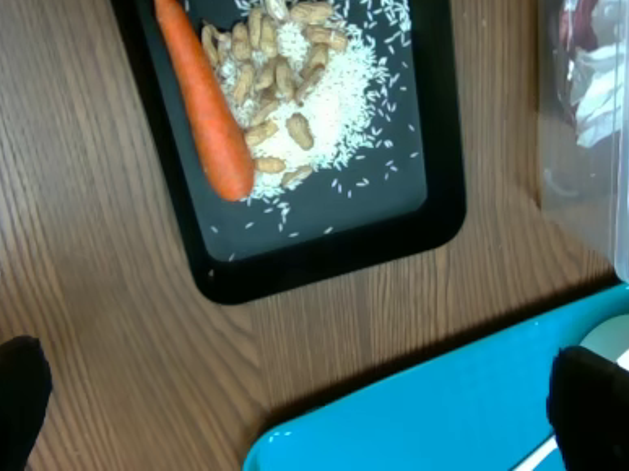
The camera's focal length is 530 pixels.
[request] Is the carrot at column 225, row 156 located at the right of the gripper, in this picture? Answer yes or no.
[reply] No
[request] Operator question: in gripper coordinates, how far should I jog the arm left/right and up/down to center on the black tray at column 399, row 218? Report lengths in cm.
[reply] 7.2 centimeters to the right, 12.6 centimeters down
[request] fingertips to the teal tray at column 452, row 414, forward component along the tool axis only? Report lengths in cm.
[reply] About 26.0 centimeters
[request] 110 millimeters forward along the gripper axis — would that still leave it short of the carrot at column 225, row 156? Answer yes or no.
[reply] Yes
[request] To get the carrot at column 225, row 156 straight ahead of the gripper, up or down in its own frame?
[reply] Down
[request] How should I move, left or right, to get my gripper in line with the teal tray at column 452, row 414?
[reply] Right
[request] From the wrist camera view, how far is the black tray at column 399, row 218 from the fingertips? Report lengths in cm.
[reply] About 30.7 centimeters
